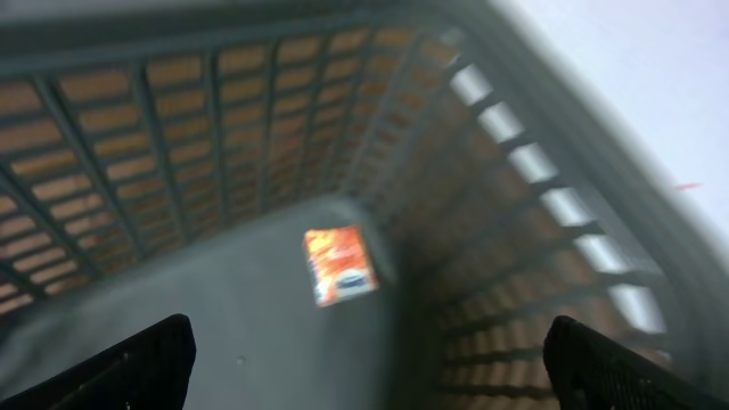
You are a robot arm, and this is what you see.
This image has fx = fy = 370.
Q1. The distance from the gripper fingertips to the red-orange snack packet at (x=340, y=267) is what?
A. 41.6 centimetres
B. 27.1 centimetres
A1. B. 27.1 centimetres

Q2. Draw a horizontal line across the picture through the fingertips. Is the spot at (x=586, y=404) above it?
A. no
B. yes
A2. A. no

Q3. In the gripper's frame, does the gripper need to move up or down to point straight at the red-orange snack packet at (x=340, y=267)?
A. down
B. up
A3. A. down

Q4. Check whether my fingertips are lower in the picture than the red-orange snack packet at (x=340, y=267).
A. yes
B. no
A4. A. yes

